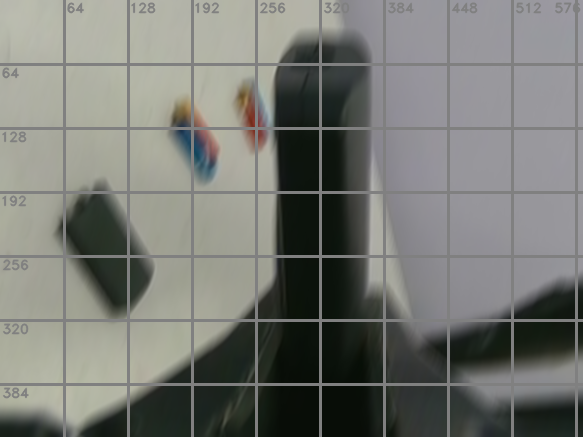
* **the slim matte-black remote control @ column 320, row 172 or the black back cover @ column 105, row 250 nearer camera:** the slim matte-black remote control
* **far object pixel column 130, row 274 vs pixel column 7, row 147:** pixel column 130, row 274
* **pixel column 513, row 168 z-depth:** 79.2 centimetres
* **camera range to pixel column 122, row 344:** 34.4 centimetres
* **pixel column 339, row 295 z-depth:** 9.5 centimetres
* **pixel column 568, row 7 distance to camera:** 75.4 centimetres
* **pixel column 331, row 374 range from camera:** 10.2 centimetres
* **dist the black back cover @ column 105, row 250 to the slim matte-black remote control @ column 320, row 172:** 27.1 centimetres
